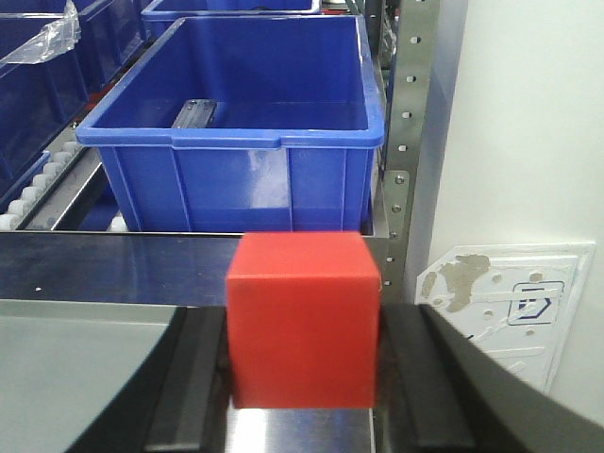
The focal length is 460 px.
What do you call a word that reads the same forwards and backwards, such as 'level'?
A palindrome

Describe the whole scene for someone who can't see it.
Two dark gripper fingers hold a red block in front of a rack with blue plastic bins and rows of pale rollers. A grey metal post with holes stands to the right of the main bin, beside a large white panel. A pale grey surface fills the lower left of the view.

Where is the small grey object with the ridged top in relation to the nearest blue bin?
It is inside the blue bin, near the bin's left side.

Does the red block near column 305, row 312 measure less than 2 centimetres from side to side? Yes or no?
No

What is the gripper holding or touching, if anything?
A red block, between its dark fingers

